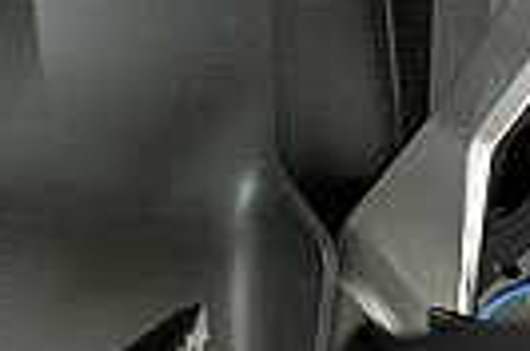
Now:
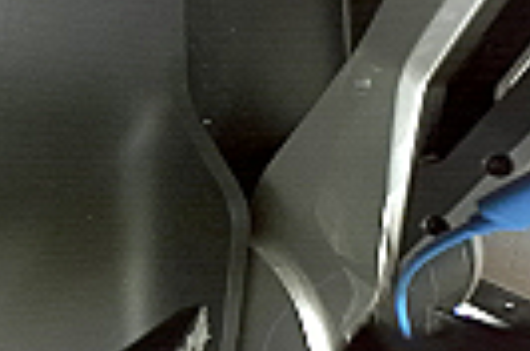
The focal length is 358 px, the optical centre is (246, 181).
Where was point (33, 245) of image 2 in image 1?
[168, 287]
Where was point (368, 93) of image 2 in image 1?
[442, 159]
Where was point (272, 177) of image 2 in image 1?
[356, 224]
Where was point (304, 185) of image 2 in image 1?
[386, 232]
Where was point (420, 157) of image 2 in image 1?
[490, 210]
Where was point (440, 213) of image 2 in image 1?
[511, 257]
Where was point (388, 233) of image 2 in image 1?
[467, 274]
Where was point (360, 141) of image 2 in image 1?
[436, 197]
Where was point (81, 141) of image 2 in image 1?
[202, 201]
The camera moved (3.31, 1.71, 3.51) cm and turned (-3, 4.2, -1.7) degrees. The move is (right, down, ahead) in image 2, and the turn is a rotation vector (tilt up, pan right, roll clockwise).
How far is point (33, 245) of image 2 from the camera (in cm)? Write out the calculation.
Match in image 1: (168, 287)
Lens distortion: small
With the camera's turn undone = (168, 287) rotated by (3, -4.2, 1.7) degrees = (138, 266)
Parallax in x = 138 - 33 = 105 px
Pixels from centre = 138 - 246 = -108 px
Depth = (focal length * move right - pixels from centre * move ahead) / parallax = (358 * 3.31 - (-108) * 3.51) / 105 = (1184.98 - (-379.08)) / 105 = 1564.06 / 105 = 14.9 cm
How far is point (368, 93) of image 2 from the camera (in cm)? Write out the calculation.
Match in image 1: (442, 159)
Lens distortion: small
With the camera's turn undone = (442, 159) rotated by (3, -4.2, 1.7) degrees = (411, 147)
Parallax in y = 147 - 93 = 54 px
Pixels from centre = 147 - 181 = -34 px
Depth = (focal length * move down - pixels from centre * move ahead) / parallax = (358 * 1.71 - (-34) * 3.51) / 54 = (612.18 - (-119.34)) / 54 = 731.52 / 54 = 13.5 cm
